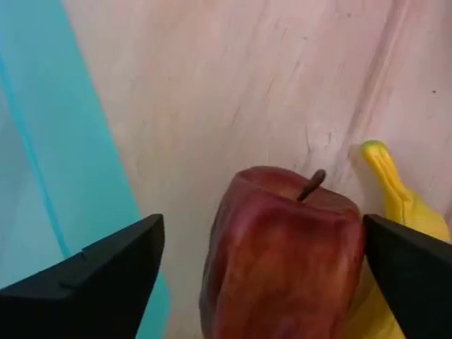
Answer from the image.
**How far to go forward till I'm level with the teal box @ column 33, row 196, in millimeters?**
34 mm or so.

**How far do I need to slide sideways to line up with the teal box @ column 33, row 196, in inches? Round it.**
Around 4 in left.

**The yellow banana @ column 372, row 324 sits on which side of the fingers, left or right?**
Right, judging by the image.

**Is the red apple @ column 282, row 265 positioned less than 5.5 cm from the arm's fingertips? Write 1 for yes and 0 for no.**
1

